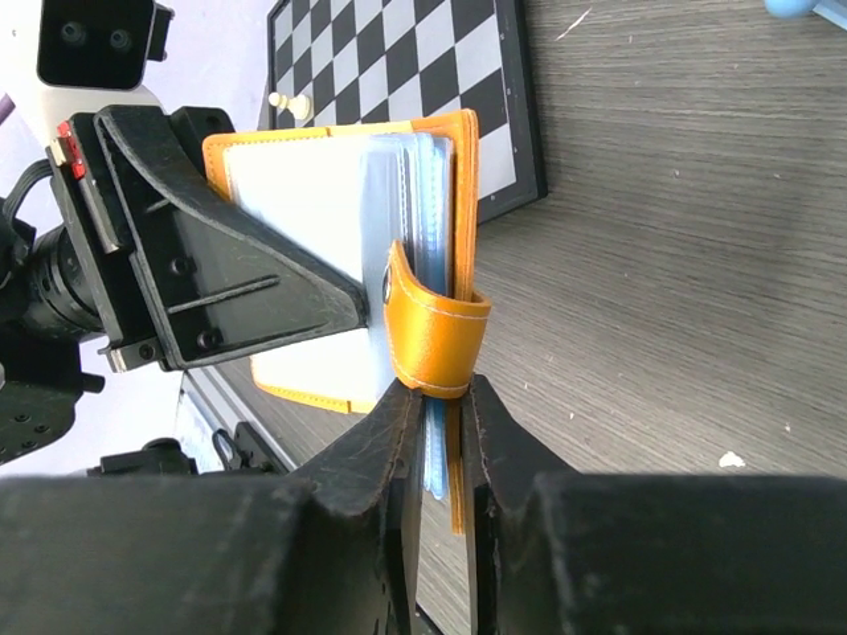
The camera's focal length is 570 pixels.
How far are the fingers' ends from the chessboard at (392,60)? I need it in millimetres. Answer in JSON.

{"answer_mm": 332}

